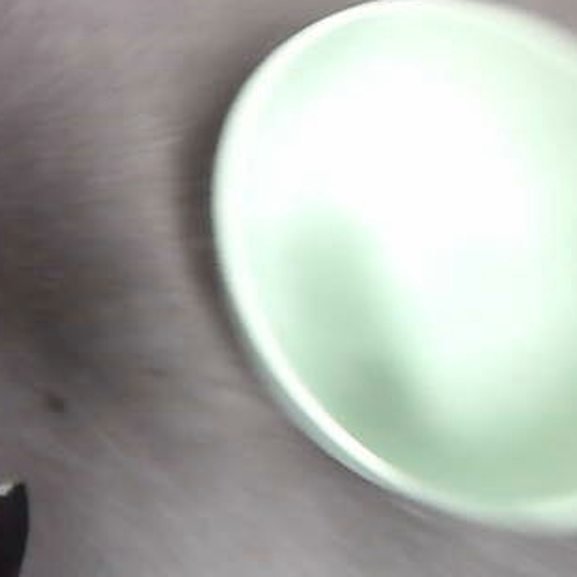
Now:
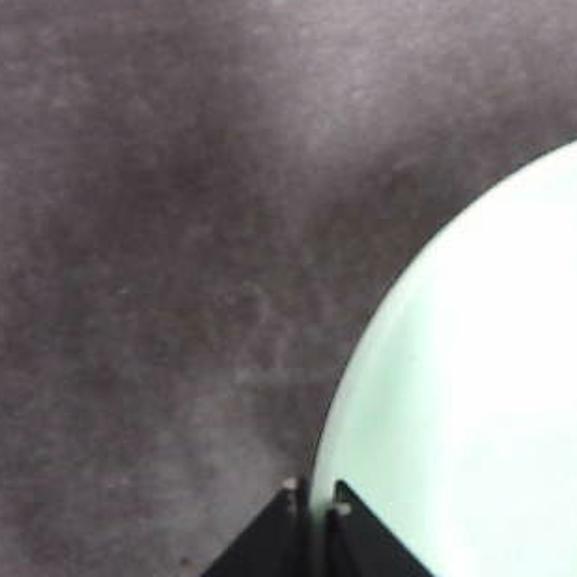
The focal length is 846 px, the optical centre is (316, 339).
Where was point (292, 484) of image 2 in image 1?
on the gripper
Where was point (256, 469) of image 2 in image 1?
[216, 317]
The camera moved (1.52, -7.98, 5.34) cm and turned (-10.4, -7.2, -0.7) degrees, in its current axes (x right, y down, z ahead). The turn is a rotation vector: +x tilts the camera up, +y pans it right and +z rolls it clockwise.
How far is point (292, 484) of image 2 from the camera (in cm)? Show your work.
In image 1: it moves with the camera, so can't triangulate
Depth ≈ 12.9 cm
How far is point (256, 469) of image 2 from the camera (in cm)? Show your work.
In image 1: (216, 317)
Lens distortion: small
Without the rotation = (216, 317) rotated by (10.4, 7.2, 0.7) degrees = (323, 161)
Disparity in y = 161 − 469 = -308 px
Pixels from centre = 161 − 339 = -178 px
Depth = (focal length × move down − pixels from centre × move ahead) ÷ disparity = (846 × (-7.98) − (-178) × 5.34) ÷ (-308) = (-6751.08 − (-950.52)) ÷ (-308) = -5800.56 ÷ (-308) = 18.8 cm
